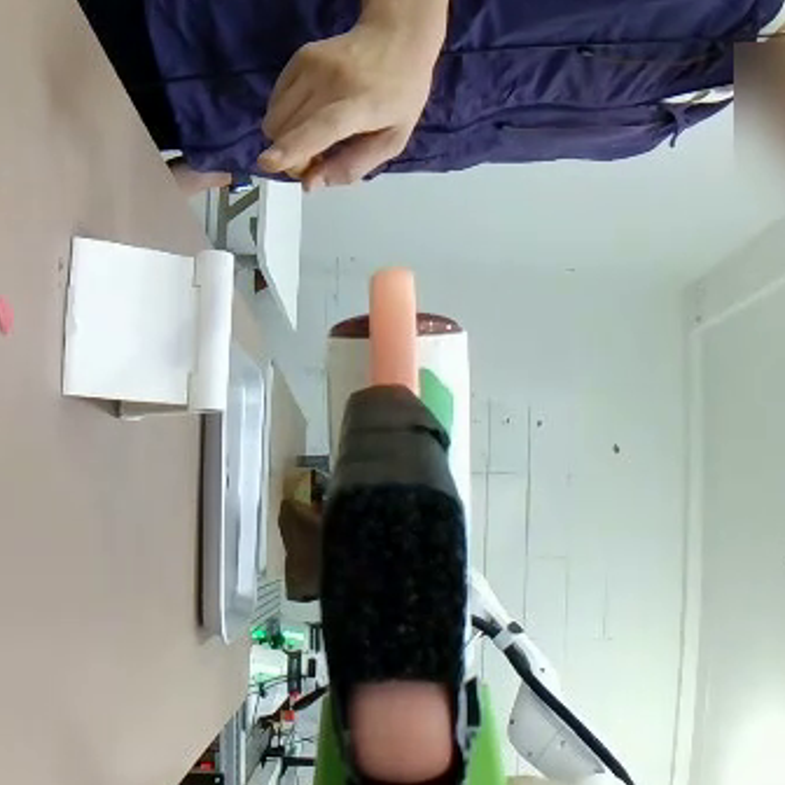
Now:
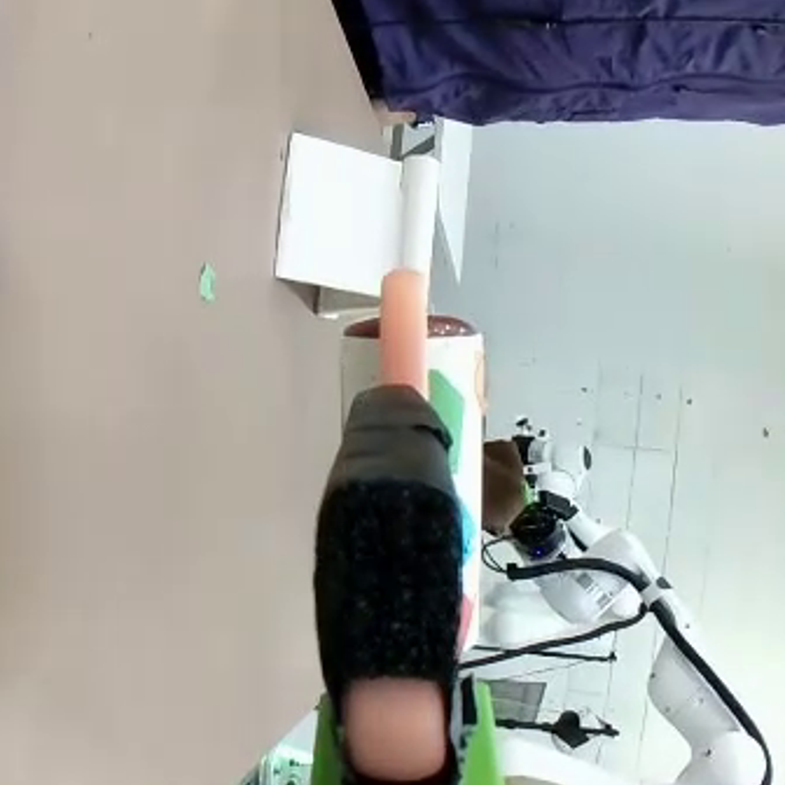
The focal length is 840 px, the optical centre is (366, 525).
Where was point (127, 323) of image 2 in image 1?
out of view
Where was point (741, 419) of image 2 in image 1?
[593, 437]
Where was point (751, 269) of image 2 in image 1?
[594, 288]
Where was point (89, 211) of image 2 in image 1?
out of view
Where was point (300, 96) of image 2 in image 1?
[79, 198]
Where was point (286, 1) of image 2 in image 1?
[60, 86]
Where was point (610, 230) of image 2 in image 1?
[452, 258]
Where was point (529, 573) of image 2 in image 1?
hidden
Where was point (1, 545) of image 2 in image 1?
out of view
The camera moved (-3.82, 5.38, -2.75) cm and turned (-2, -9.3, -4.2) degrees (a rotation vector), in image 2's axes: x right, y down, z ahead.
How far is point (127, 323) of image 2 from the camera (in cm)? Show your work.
Match in image 1: out of view, so can't triangulate
Depth by eye ≈ 34.0 cm
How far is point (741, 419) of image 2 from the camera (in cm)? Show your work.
Match in image 1: (593, 437)
Lens distortion: too large to triangulate
Depth by eye ≈ 365.0 cm
